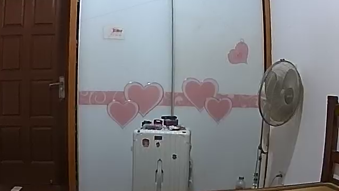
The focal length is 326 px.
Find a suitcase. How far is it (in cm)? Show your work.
Pixel: (161, 158)
Edge pixels: (132, 161), (189, 162)
Apparent span = sqrt((189 - 132)**2 + (162 - 161)**2) = 57 px
Physical span ~ 36.2 cm
Distance from the camera = focal length * physical span / apparent span = 326 * 36.2 / 57 = 207.0 cm
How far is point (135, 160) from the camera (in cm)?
204.0
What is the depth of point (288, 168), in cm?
219.5
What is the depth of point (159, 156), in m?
2.011
